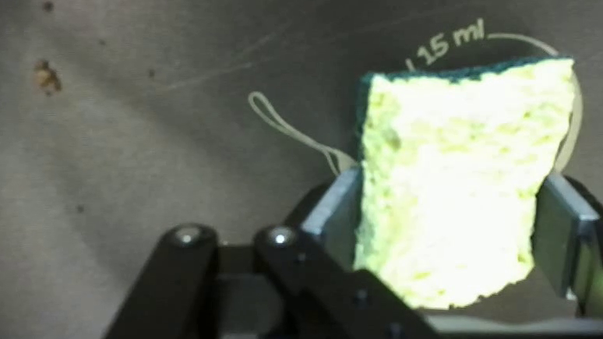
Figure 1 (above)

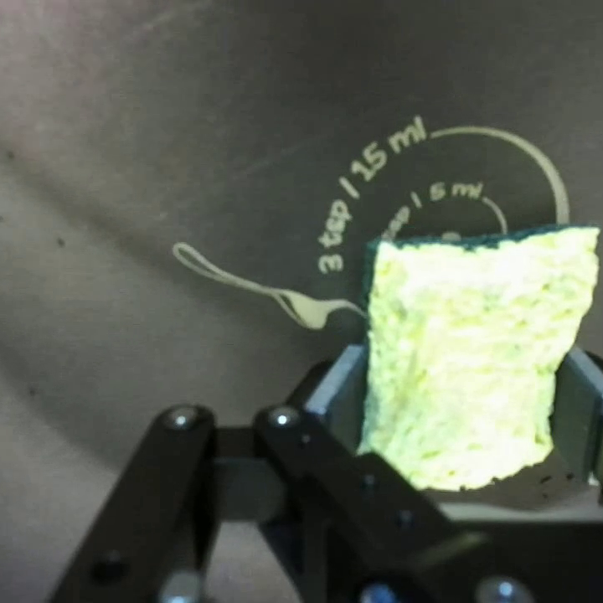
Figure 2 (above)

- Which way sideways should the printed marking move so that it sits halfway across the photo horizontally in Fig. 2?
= left
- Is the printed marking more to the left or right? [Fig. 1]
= right
